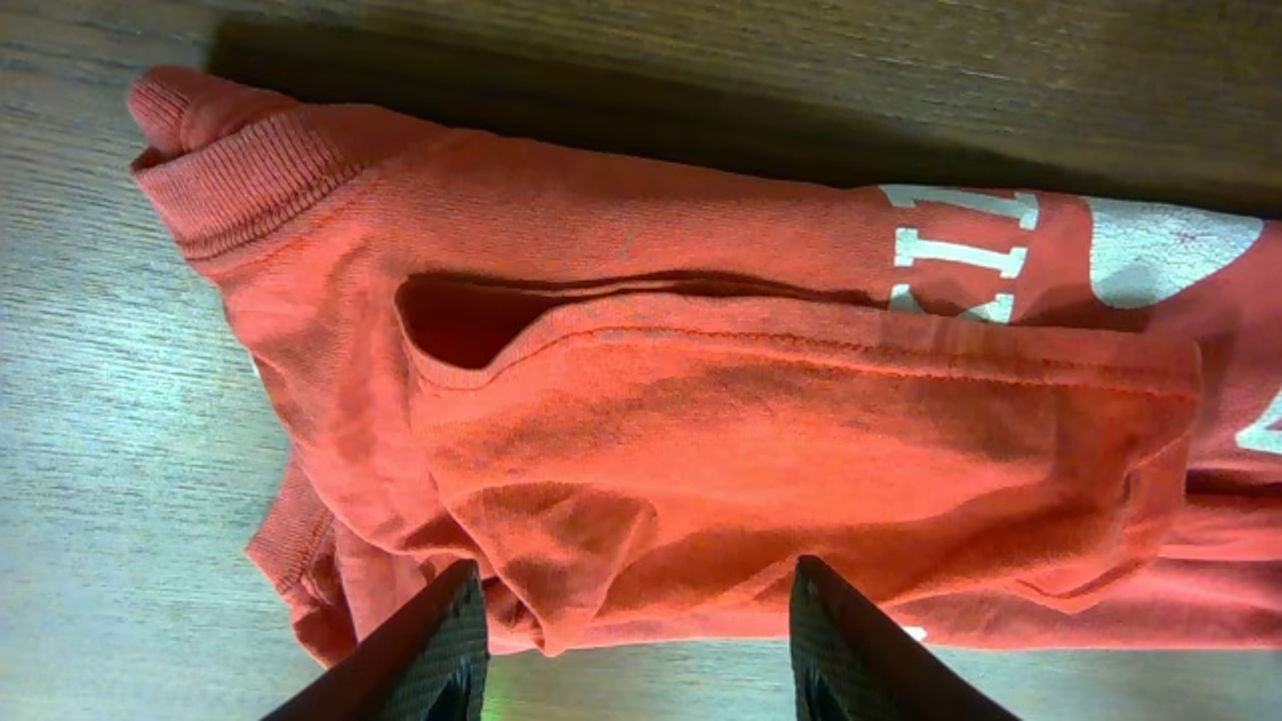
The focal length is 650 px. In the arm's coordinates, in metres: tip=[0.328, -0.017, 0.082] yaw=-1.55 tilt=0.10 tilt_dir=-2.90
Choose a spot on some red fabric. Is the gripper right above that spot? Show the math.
Red fabric: at (633, 383)
Going straight down, the gripper lands at: (635, 380)
Gap right in the image ~ 0.000 m
Gap up in the image ~ -0.001 m
Image right, in the arm's axes = (cos(yaw), sin(yaw)) = (cos(-1.55), sin(-1.55)) = (0.021, -1.000)
Image up, in the arm's axes = (-sin(yaw), cos(yaw)) = (1.000, 0.021)
Move = gap right * image right + gap up * image up = 0.000 * (0.021, -1.000) + (-0.001) * (1.000, 0.021) = (-0.001, 0.000) m
Target = tip + move = (0.328, -0.017) + (-0.001, 0.000) = (0.327, -0.017) m
Distance to move = sqrt((-0.001)**2 + 0.000**2) = 0.001 m
Lined up (within 0.02 m)? 0.001 < 0.02, so yes
